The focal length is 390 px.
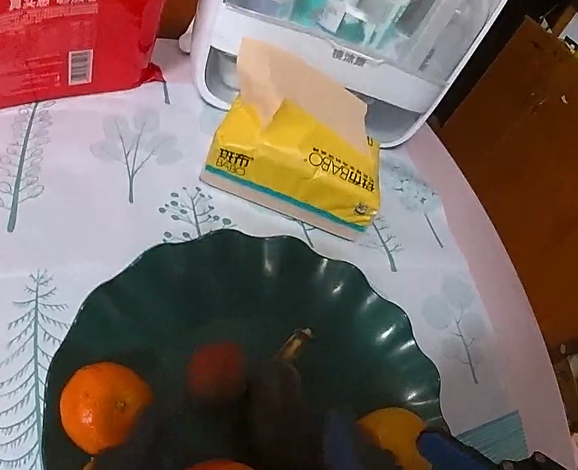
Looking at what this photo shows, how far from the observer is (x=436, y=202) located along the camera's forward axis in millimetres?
411

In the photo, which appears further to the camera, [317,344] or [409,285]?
[409,285]

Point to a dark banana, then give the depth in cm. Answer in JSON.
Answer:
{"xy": [281, 394], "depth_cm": 18.2}

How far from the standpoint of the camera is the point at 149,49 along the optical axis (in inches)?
12.95

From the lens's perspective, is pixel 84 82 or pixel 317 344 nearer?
pixel 317 344

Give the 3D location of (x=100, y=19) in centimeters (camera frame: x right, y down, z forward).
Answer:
(-14.6, -19.1, 25.9)

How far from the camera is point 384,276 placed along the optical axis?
31.1 cm

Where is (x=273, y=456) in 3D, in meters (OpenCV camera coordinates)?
(-0.006, 0.104, 0.160)

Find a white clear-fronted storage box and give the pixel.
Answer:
(356,0)

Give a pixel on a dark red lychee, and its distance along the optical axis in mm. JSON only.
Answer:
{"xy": [216, 369], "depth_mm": 184}

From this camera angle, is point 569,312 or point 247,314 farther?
point 569,312

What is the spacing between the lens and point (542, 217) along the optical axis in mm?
1445

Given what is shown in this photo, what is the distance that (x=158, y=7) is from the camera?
0.292 m

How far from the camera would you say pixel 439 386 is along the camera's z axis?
231mm

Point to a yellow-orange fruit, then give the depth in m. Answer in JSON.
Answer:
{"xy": [393, 438], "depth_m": 0.174}

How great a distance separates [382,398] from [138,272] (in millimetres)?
173

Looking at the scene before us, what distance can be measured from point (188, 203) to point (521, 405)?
350mm

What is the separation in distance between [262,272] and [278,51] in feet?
0.603

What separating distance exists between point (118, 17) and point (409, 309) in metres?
0.343

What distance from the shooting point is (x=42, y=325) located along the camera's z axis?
185 mm

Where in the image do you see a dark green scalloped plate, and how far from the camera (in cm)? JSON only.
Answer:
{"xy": [368, 294], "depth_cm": 25.9}

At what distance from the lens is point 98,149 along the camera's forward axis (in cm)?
28.4

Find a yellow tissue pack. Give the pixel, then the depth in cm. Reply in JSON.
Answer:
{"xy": [296, 169], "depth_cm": 27.6}
